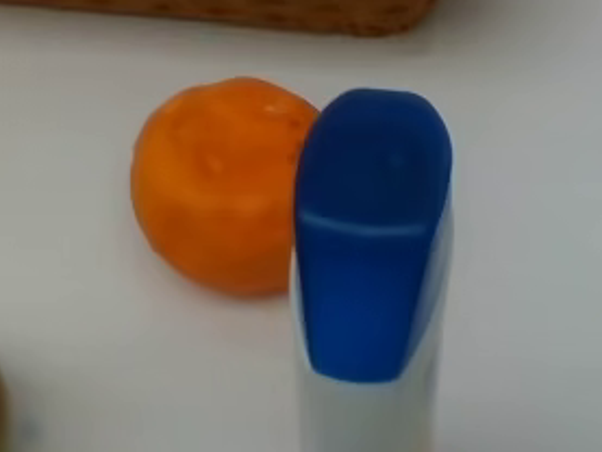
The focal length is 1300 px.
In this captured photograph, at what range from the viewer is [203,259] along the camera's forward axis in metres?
0.429

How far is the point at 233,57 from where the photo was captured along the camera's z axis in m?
0.527

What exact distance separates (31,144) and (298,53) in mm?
111

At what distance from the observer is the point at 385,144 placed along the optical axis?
0.274 m

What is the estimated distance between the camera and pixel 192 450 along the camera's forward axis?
1.356 ft

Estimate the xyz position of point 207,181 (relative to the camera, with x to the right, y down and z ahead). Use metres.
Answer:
(-0.030, -0.014, 0.423)

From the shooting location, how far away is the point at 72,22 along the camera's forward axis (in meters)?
0.543

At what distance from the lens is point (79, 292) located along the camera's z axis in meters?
0.455

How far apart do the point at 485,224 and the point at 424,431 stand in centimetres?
17.1

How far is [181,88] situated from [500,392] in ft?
0.597

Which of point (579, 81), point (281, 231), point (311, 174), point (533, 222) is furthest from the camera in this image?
point (579, 81)

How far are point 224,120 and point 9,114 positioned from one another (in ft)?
0.371

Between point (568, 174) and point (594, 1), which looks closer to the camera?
point (568, 174)

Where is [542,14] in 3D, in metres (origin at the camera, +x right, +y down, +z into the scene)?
(0.098, -0.086, 0.538)

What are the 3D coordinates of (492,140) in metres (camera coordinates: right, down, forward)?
(0.072, -0.032, 0.494)

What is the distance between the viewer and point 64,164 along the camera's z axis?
49.3cm

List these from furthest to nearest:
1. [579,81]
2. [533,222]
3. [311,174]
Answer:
[579,81] → [533,222] → [311,174]

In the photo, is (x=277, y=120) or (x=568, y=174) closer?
(x=277, y=120)

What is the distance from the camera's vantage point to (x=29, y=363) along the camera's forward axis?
17.18 inches

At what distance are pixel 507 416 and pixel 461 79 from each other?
15.4 cm

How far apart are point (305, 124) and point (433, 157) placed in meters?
0.167

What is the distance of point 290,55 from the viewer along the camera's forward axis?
0.528 meters

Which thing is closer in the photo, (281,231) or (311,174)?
(311,174)
